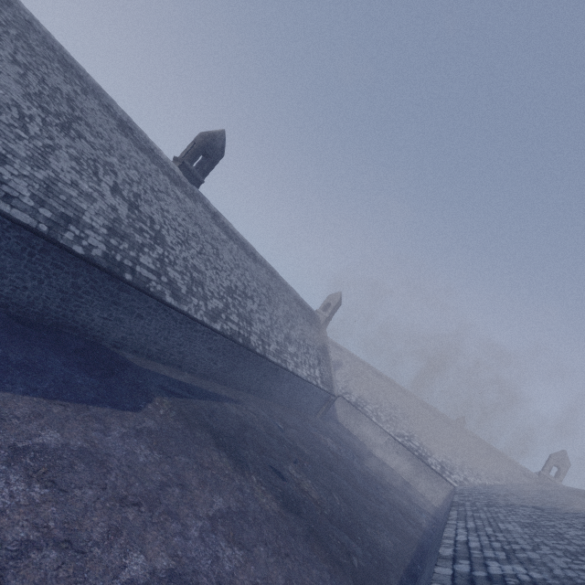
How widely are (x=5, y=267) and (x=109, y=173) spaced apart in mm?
5779

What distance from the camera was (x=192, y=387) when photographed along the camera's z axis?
14.9 m

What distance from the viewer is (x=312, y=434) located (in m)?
22.7

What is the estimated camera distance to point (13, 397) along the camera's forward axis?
6871mm

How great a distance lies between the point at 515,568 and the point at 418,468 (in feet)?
103

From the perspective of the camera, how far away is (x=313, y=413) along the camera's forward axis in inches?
1188

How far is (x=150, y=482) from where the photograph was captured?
289 inches

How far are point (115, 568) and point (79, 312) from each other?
29.9 ft

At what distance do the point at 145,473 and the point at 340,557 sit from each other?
24.5ft

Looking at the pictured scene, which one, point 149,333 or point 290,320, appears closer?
point 149,333

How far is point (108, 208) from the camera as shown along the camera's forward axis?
39.9ft

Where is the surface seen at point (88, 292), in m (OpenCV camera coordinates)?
(-7.89, 0.02, 11.30)

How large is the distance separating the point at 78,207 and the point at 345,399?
36.8m

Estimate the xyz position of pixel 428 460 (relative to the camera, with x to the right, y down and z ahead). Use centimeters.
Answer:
(1523, 1882, 3281)

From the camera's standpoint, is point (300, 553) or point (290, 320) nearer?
point (300, 553)

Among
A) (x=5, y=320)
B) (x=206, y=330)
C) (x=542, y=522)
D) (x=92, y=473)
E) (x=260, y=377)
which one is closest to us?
(x=92, y=473)

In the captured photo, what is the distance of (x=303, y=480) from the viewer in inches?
544

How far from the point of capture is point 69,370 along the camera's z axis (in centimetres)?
927

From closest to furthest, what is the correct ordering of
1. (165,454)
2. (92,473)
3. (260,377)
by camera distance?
(92,473) → (165,454) → (260,377)

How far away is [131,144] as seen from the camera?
14945 mm

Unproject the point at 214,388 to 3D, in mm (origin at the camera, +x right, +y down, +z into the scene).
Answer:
(-4571, 5587, 17109)

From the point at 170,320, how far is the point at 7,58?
1114cm
